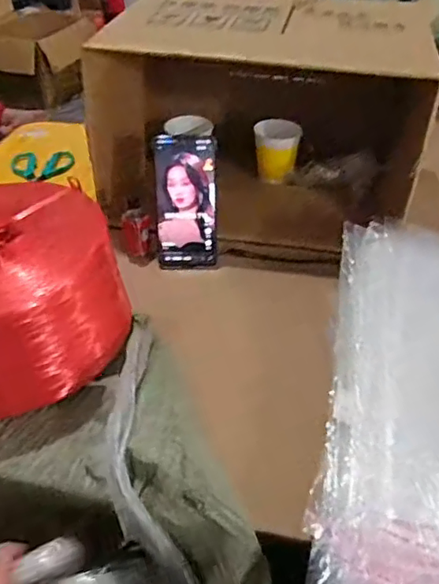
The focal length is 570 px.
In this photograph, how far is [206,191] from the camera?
2.345ft

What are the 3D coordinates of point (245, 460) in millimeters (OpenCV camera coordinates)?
(28, 182, 613)

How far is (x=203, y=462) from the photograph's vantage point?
0.489m

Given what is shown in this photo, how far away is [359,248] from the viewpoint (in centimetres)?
65.7

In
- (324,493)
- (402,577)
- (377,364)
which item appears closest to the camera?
(402,577)

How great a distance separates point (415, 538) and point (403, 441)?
8.2 centimetres

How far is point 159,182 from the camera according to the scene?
715 millimetres

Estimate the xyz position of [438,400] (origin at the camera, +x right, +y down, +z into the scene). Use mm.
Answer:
(200, 99, 515)

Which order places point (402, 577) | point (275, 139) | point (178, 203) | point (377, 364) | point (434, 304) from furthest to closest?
point (275, 139), point (178, 203), point (434, 304), point (377, 364), point (402, 577)

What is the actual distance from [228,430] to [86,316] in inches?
7.73

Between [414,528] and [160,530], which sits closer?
[414,528]

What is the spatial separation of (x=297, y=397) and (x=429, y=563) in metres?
0.225

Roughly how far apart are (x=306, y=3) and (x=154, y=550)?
72.9 centimetres

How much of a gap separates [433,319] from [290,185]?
351mm

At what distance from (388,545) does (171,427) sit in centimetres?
20.2

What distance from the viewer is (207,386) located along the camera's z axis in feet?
2.075

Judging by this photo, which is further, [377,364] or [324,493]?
[377,364]

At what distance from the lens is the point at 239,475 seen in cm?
61.0

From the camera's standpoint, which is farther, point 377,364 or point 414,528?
point 377,364

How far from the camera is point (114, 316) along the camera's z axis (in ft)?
2.061

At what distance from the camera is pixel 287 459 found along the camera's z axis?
0.606 meters

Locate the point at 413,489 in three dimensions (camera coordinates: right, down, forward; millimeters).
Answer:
(159, 162, 462)

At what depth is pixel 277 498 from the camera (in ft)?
1.957
